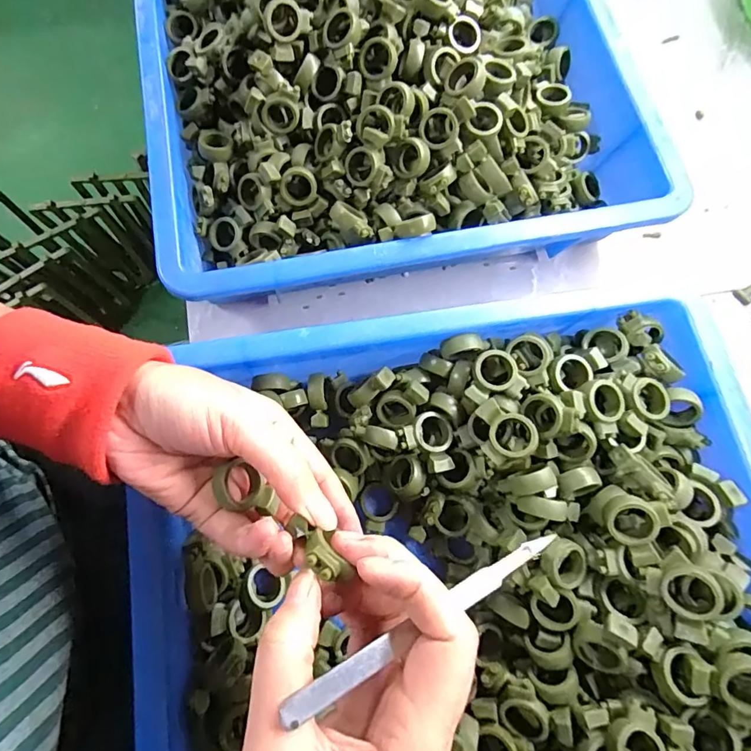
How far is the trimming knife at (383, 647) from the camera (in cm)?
19.0
